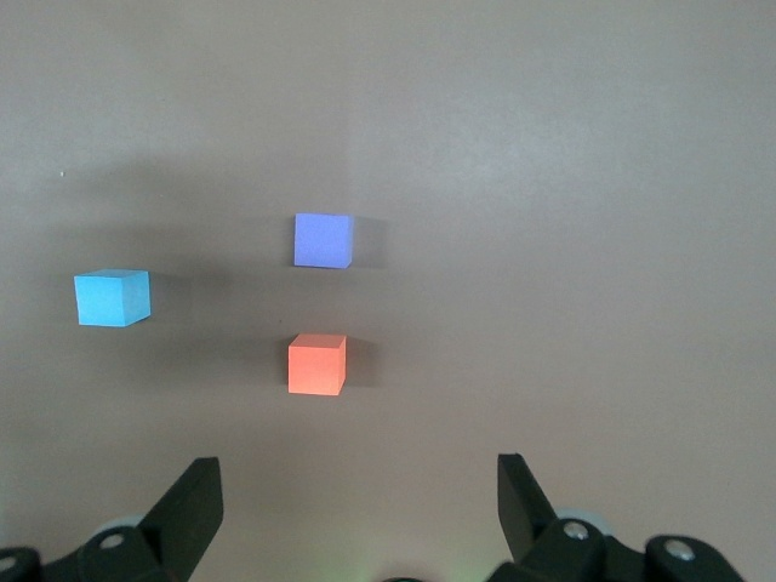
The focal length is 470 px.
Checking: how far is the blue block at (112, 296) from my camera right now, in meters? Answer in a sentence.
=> From the viewpoint of this photo, the blue block at (112, 296) is 0.558 m away.
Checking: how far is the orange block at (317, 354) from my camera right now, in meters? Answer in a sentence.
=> From the viewpoint of this photo, the orange block at (317, 354) is 0.563 m away.
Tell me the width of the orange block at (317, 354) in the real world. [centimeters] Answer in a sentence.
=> From the image, the width of the orange block at (317, 354) is estimated at 6.7 cm.
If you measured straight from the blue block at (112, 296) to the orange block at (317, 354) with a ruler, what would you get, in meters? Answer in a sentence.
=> The distance of the blue block at (112, 296) from the orange block at (317, 354) is about 0.255 m.
